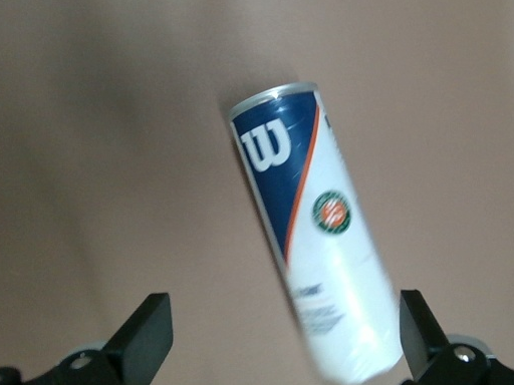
the can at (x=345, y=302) horizontal offset from tool tip: 3 centimetres to the right
TCP vertical move in camera frame for the can: down
